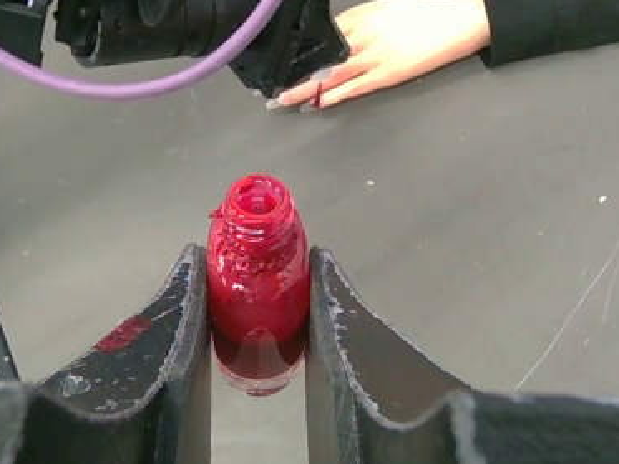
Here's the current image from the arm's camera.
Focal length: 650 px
Operator: Tell me how far into the scene the spot at pixel (342, 317) sits, measured from the camera. Tell me briefly.
Robot: Depth: 108 millimetres.
Operator: Tell me how far into the scene the spot at pixel (248, 116) sits, measured from the camera. Tell me briefly.
Robot: Depth: 540 millimetres.
Operator: Tell me how far into the scene the spot at pixel (75, 436) sits, measured from the camera. Tell me briefly.
Robot: Depth: 44 millimetres.
Operator: Tell me how far into the scene the spot at pixel (131, 27) sits, measured from the camera. Tell me briefly.
Robot: Depth: 314 millimetres.
Operator: Tell me how far into the scene the spot at pixel (12, 5) sits, measured from the camera. Tell me briefly.
Robot: Depth: 282 millimetres.
Operator: Tell me how far into the scene the spot at pixel (502, 198) sits, measured from the camera. Tell me briefly.
Robot: Depth: 467 millimetres.
Operator: I'd like the distance from the camera to the spot at pixel (238, 353). Answer in a sentence.
Robot: I'd say 131 millimetres.
Operator: Measure the spot at pixel (12, 5) to the spot at pixel (502, 198), straight line. Tell me briefly.
Robot: Just about 338 millimetres.
